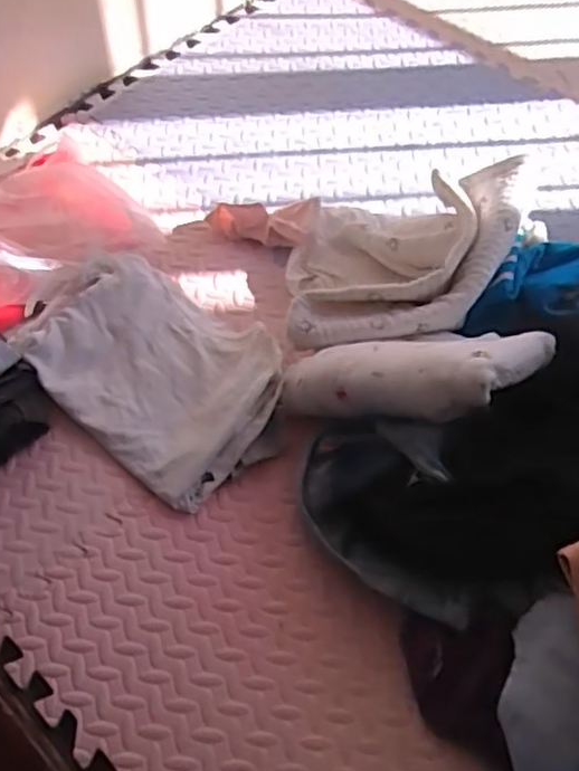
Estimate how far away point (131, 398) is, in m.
0.791
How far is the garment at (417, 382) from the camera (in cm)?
71.4
